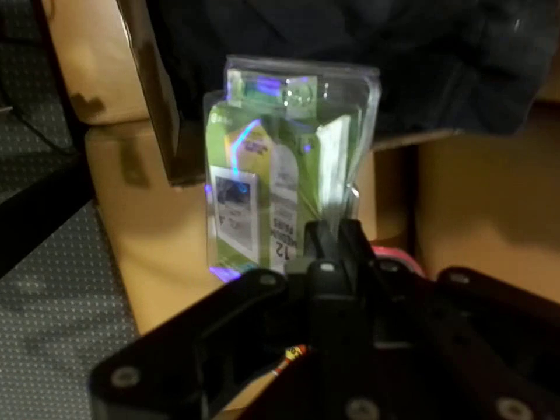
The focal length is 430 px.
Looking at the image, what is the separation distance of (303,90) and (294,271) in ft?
0.24

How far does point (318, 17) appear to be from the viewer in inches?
16.78

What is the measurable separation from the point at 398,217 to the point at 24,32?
37.28 inches

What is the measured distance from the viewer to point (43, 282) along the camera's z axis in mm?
1232

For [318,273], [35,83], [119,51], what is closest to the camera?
[318,273]

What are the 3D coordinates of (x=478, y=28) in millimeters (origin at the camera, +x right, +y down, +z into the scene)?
(164, -151, 365)

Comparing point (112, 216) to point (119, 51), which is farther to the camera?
point (112, 216)

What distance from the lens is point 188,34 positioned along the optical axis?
453mm

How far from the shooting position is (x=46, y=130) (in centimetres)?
107.0

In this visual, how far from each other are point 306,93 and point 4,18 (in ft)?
3.65

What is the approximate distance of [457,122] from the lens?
39.7cm

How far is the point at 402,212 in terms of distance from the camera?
699mm

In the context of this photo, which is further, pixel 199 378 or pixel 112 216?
pixel 112 216

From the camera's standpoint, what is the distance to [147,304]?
737 mm

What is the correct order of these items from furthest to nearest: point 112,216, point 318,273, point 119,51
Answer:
1. point 112,216
2. point 119,51
3. point 318,273

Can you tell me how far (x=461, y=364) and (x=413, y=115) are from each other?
1.175ft

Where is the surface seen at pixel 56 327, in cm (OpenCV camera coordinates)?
(-69.0, 36.4, 129.0)

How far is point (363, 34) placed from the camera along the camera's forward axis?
1.403 ft

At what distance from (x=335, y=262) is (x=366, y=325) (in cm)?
3.7

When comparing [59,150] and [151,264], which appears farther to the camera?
[59,150]

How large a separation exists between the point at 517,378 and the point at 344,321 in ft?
0.11

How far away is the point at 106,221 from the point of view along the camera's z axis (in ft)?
2.27

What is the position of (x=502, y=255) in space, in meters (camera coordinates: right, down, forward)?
(0.248, 0.051, 0.492)
